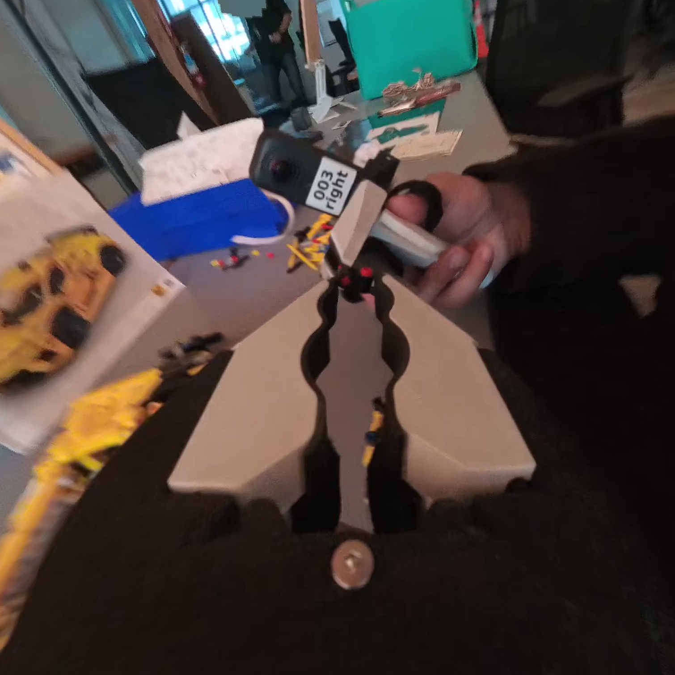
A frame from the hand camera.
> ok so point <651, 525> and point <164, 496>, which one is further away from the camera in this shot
Point <651, 525>
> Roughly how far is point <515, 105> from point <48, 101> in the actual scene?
487.9 centimetres
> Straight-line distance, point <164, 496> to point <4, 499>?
37.7 centimetres
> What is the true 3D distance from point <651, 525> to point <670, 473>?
2.9 centimetres
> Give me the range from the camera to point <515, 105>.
103.1 centimetres
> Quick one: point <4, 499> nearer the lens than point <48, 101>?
Yes
